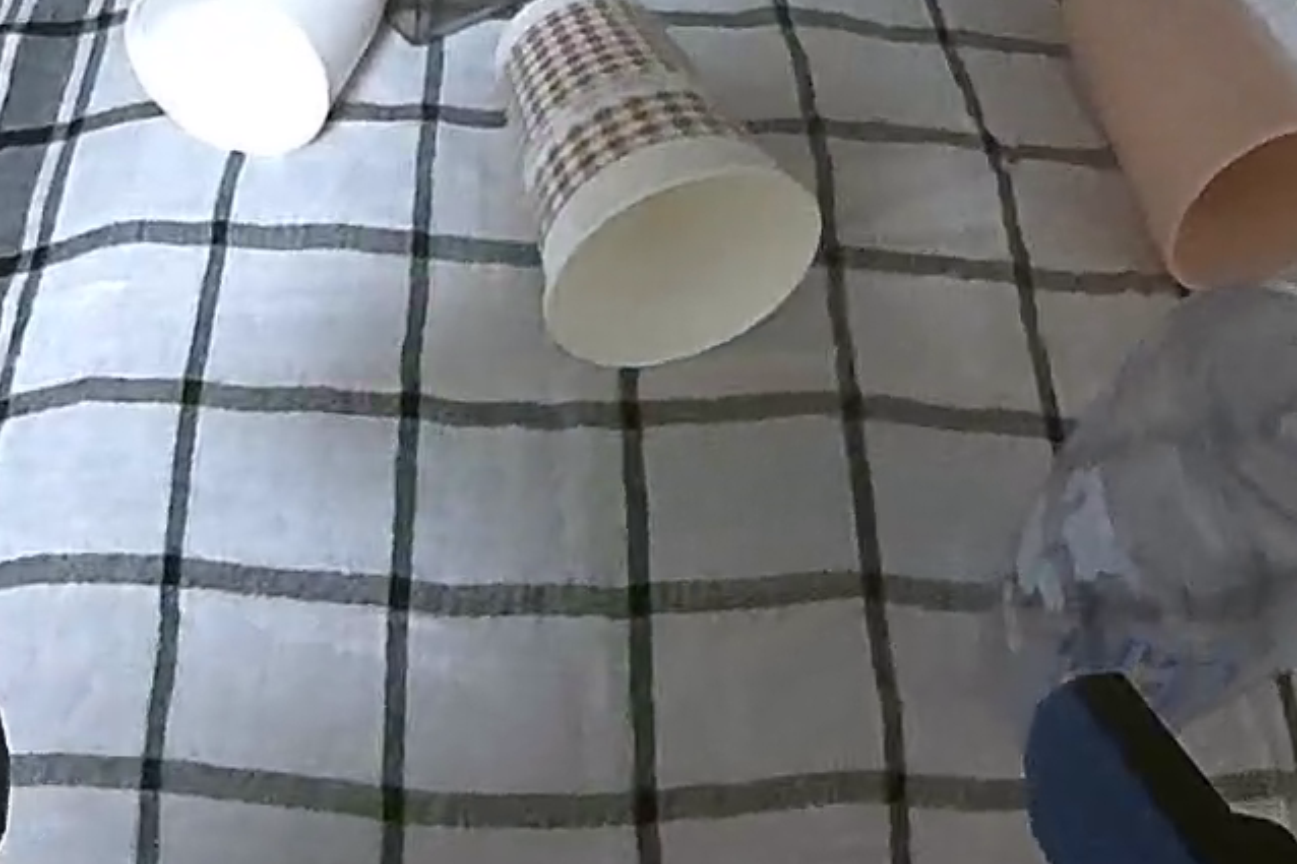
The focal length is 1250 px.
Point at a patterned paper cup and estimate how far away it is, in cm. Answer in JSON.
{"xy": [671, 230], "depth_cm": 30.6}
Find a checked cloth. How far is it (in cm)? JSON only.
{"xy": [525, 836], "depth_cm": 27.3}
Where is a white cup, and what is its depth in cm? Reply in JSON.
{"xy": [265, 19], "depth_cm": 34.3}
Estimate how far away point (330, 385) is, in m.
0.340
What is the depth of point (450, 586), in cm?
30.8
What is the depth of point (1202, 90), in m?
0.320
